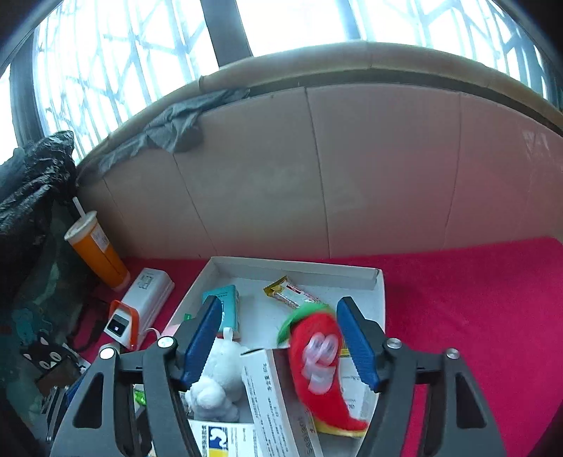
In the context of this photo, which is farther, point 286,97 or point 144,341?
point 144,341

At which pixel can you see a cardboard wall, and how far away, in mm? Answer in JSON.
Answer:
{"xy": [334, 176], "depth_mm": 258}

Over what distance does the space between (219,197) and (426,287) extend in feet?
1.080

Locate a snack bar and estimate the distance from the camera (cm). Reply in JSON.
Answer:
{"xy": [290, 294], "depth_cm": 28.0}

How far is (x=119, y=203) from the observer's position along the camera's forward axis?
1.135 feet

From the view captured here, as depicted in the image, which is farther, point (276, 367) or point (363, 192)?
point (363, 192)

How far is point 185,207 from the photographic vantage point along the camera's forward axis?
0.330 metres

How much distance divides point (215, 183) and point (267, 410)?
280 mm

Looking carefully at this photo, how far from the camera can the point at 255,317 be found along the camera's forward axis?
0.282m

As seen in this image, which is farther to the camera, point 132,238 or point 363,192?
point 132,238

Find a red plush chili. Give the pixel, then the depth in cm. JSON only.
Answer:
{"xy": [321, 366], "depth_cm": 13.6}

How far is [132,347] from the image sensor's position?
244mm

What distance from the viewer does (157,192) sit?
1.038ft

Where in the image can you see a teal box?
[225, 306]

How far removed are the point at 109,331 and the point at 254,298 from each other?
0.831 ft

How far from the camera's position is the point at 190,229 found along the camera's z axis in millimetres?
357

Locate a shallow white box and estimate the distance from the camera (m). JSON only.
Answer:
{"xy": [298, 264], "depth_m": 0.293}

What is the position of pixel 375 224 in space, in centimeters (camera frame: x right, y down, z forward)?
(14.1, -2.7, 29.0)

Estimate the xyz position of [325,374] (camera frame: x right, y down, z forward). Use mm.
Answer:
(34, 95, 133)

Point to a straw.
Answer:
[78, 207]

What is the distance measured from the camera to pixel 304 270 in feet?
0.955

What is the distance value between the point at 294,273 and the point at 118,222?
1.288 feet

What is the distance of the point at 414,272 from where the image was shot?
275 mm
